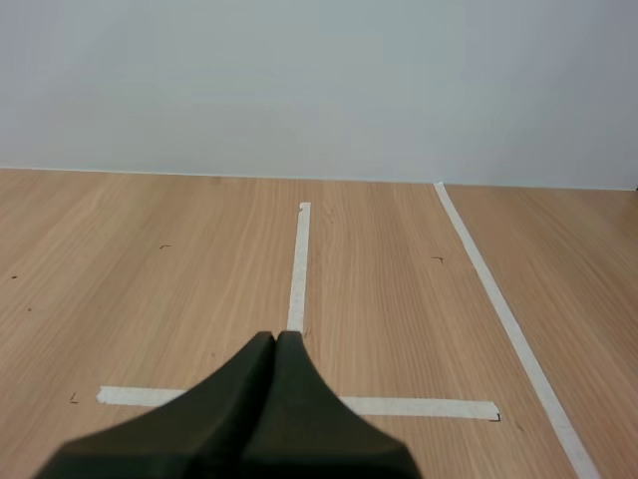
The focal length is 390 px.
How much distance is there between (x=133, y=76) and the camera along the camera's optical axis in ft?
1.34

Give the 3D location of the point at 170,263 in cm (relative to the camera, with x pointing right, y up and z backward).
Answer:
(-13.4, -1.8, -33.8)

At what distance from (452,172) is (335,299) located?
0.847 ft

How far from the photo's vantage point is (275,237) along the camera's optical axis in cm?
37.9

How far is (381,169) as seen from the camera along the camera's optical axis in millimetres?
473

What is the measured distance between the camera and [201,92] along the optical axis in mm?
420

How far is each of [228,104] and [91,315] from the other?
26.1cm

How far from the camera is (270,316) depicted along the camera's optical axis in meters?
0.29

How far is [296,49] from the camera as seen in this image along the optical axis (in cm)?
39.4

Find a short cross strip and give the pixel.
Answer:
(419, 407)

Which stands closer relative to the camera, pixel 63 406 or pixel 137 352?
pixel 63 406

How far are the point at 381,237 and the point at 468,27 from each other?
226 millimetres

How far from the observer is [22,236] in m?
0.36

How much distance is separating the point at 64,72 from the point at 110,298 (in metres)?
0.27

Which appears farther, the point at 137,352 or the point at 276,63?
the point at 276,63

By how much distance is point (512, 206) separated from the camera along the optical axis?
1.460 ft

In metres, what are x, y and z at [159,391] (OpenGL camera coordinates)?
(-0.102, -0.092, -0.238)

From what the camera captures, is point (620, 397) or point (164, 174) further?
point (164, 174)
